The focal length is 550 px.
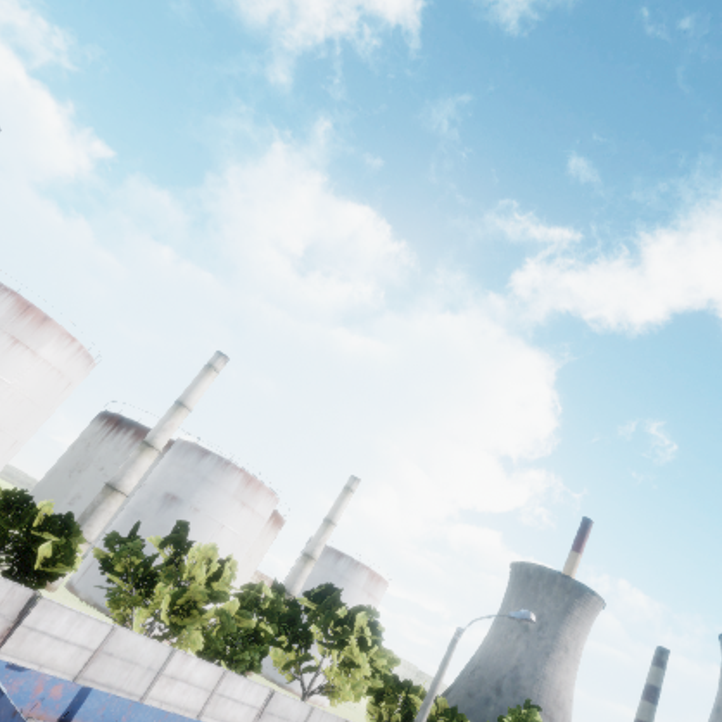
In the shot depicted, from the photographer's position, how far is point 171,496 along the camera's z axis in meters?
56.9

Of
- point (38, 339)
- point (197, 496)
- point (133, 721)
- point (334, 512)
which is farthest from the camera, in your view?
point (334, 512)

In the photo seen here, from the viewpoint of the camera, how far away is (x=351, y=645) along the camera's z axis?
105ft

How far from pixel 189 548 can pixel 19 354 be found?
26456mm

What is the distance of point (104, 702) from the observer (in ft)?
56.9

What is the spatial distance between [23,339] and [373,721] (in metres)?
37.5

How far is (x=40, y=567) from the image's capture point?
21.4m

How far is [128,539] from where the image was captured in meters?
26.3

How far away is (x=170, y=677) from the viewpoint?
71.3 ft

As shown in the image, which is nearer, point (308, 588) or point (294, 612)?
point (294, 612)

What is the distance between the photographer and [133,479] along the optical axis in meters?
52.6

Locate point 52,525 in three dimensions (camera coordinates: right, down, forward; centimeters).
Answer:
(-1170, 659, 2266)

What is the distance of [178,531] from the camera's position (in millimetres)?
26821

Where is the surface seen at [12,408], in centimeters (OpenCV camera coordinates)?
(-2570, 405, 4542)

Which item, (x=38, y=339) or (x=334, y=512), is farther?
(x=334, y=512)

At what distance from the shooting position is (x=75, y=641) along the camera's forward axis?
19.3 m

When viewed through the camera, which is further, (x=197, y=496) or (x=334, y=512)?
(x=334, y=512)

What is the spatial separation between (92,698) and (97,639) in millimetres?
2802

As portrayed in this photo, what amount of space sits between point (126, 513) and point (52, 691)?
43994mm

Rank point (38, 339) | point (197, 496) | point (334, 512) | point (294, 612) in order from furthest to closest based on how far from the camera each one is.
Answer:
point (334, 512) → point (197, 496) → point (38, 339) → point (294, 612)

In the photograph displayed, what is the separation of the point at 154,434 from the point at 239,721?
3440 cm

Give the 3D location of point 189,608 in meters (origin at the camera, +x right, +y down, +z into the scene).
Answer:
(-7.11, 10.68, 23.70)

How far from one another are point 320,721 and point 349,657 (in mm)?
8488
